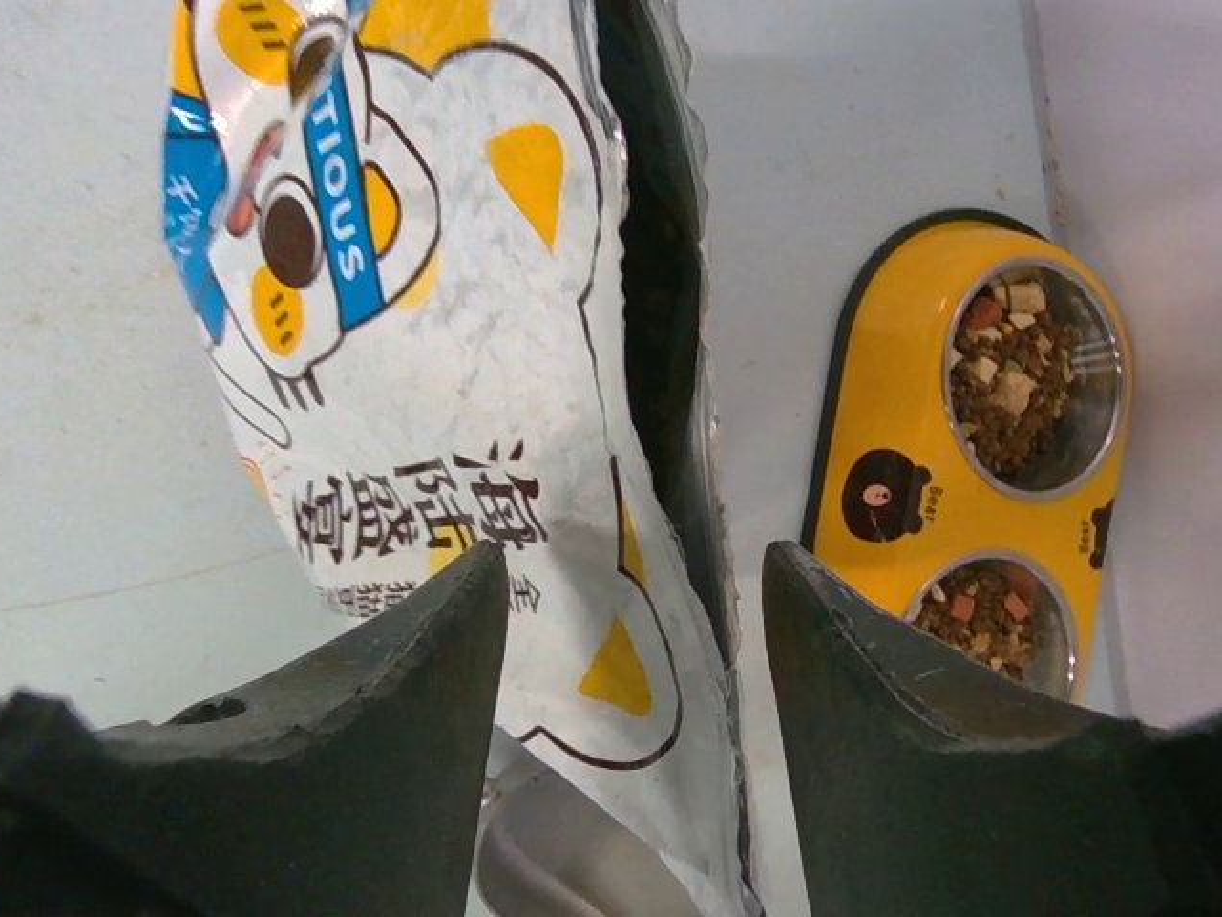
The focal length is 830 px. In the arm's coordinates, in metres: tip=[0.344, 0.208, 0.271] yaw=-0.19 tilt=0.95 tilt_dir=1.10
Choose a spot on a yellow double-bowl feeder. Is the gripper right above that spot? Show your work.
Yellow double-bowl feeder: pixel (957, 505)
Where the gripper would land: (598, 549)
Error right in the image: about 0.273 m
Error up in the image: about -0.005 m (measured parallel to the ground, though from here the point appears above the landing spot)
Image right, in the arm's axes = (cos(yaw), sin(yaw)) = (cos(-0.19), sin(-0.19)) = (0.982, -0.189)
Image up, in the arm's axes = (-sin(yaw), cos(yaw)) = (0.189, 0.982)
Move = error right * image right + error up * image up = 0.273 * (0.982, -0.189) + (-0.005) * (0.189, 0.982) = (0.267, -0.057) m
Target = tip + move = (0.344, 0.208) + (0.267, -0.057) = (0.611, 0.151) m
Distance to move = sqrt(0.267^2 + (-0.057)^2) = 0.273 m
Lined up (within 0.02 m)? 0.273 >= 0.02, so no
